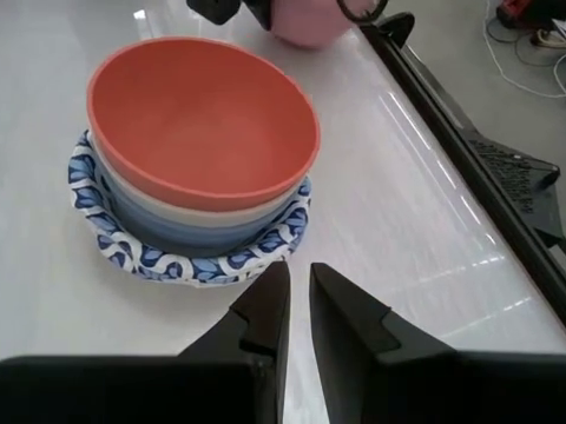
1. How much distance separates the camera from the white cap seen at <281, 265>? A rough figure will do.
This image doesn't seem to have a white cap in it.
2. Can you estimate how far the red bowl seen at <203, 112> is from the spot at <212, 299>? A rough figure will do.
Around 15 cm.
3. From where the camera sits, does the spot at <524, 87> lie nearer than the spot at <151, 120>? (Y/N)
N.
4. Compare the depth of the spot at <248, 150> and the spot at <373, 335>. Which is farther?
The spot at <248, 150>.
